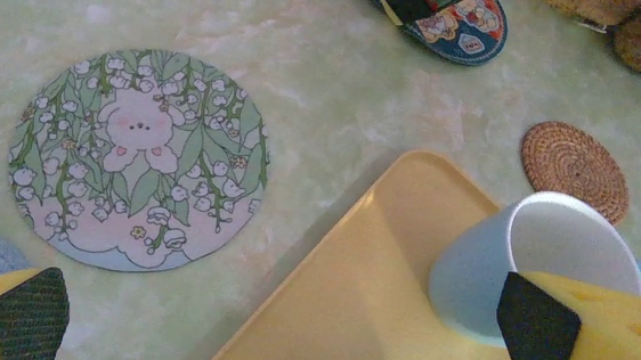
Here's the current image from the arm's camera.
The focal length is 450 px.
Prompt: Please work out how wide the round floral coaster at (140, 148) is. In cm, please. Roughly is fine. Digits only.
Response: 18

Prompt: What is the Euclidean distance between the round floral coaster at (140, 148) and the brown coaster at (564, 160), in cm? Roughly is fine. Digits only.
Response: 38

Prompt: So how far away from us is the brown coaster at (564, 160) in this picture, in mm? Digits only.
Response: 415

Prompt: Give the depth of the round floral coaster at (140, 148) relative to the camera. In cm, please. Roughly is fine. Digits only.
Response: 33

